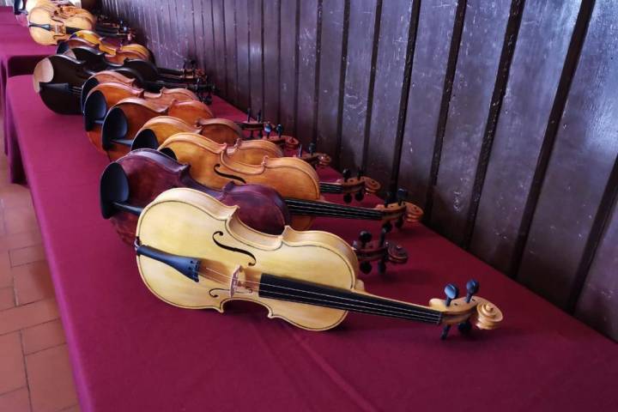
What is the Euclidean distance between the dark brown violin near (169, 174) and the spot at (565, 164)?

690 millimetres.

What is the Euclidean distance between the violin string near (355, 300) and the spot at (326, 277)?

56 millimetres.

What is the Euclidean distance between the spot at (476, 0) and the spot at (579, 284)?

542 millimetres.

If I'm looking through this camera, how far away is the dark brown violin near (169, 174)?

1104 millimetres.

